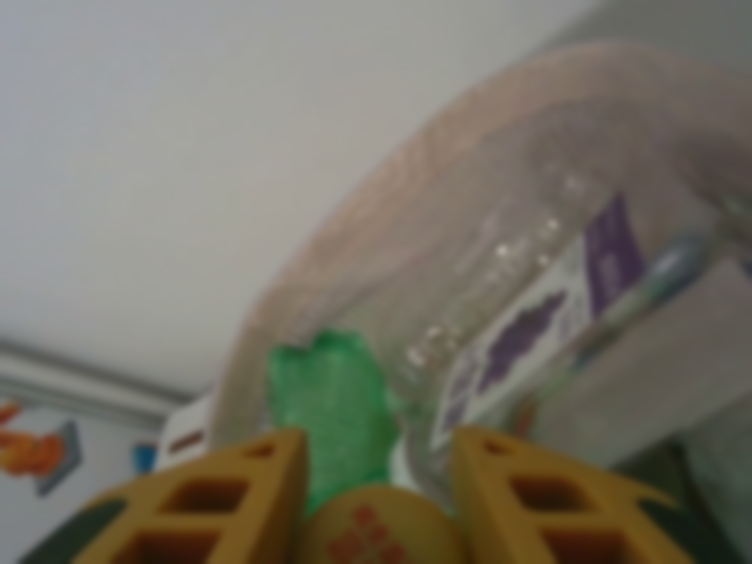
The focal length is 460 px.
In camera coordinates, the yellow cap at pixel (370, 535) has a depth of 2.8 inches.
